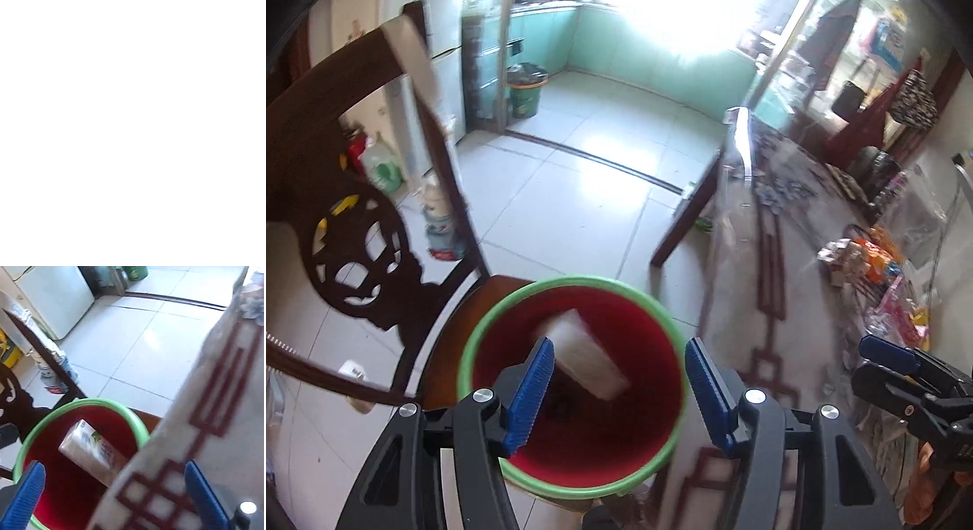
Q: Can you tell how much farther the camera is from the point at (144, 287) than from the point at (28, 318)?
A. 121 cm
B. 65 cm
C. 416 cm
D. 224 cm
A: A.
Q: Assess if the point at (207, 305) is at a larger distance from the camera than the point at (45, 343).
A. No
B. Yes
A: B.
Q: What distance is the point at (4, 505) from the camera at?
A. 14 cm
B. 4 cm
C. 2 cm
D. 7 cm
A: D.
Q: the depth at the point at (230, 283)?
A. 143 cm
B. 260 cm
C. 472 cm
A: A.
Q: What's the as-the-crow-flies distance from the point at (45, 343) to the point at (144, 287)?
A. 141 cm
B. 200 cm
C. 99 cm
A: A.
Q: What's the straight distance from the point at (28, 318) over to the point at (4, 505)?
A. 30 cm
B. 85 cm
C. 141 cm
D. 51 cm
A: D.
